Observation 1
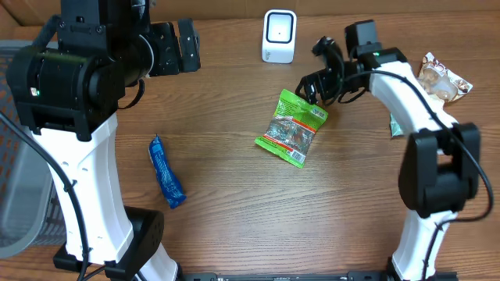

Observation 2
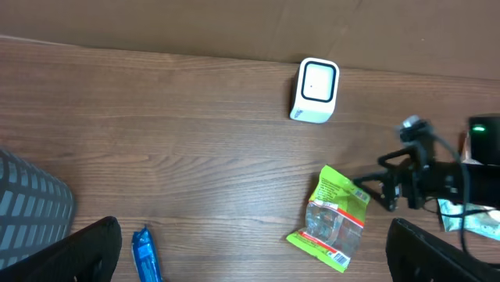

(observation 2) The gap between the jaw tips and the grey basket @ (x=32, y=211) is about 0.368 metres.
